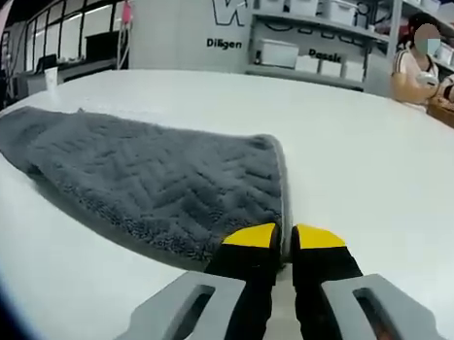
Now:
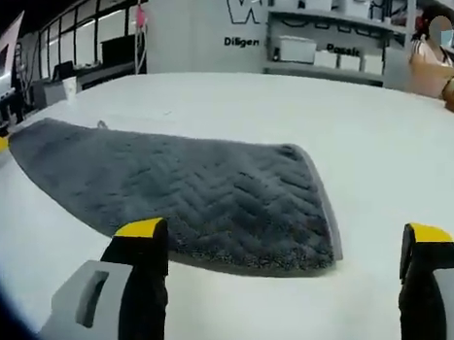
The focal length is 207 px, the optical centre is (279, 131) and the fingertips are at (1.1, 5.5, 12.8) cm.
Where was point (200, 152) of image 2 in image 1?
[169, 139]
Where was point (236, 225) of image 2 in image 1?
[186, 213]
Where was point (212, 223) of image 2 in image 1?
[162, 208]
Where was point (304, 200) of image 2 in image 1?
[265, 192]
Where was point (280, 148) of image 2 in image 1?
[251, 139]
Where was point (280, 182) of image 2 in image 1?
[243, 174]
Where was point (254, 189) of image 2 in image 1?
[212, 177]
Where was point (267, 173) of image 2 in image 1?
[232, 164]
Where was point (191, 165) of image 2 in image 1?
[156, 151]
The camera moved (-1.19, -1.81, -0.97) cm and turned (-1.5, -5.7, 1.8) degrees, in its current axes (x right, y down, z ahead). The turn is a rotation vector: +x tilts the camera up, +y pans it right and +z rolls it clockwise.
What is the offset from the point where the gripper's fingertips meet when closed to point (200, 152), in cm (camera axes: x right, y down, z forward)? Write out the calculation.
Same point in image 1: (169, 139)
Lens distortion: noticeable, but triangulation still works here
Corrected for the turn = (169, 139) rotated by (1.5, 5.7, -1.8) degrees = (194, 136)
Disparity in y = 136 - 152 = -16 px
Pixels from centre = 136 - 131 = 5 px
Depth = (focal length * move down - pixels from centre * move ahead) / disparity = (207 * (-1.81) - 5 * (-0.97)) / (-16) = (-374.67 - (-4.85)) / (-16) = -369.82 / (-16) = 23.1 cm
Right of the camera ~ -9.3 cm
Down from the camera ~ 2.5 cm
From the fingertips = (right, down, depth) - fingertips = (-9.3, 2.5, 23.1) - (1.1, 5.5, 12.8) = (-10.4, -3.0, 10.3) cm
Between the fingers? no
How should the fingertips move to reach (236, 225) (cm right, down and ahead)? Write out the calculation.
Same point in image 1: (186, 213)
Lens distortion: noticeable, but triangulation still works here
Corrected for the turn = (186, 213) rotated by (1.5, 5.7, -1.8) degrees = (213, 206)
Disparity in x = 213 - 236 = -23 px
Pixels from centre = 213 - 279 = -66 px
Depth = (focal length * move right - pixels from centre * move ahead) / disparity = (207 * (-1.19) - (-66) * (-0.97)) / (-23) = (-246.33 - 64.02) / (-23) = -310.35 / (-23) = 13.5 cm
Right of the camera ~ -3.0 cm
Down from the camera ~ 6.8 cm
From the fingertips = (right, down, depth) - fingertips = (-3.0, 6.8, 13.5) - (1.1, 5.5, 12.8) = (-4.1, 1.3, 0.7) cm
Between the fingers? maybe
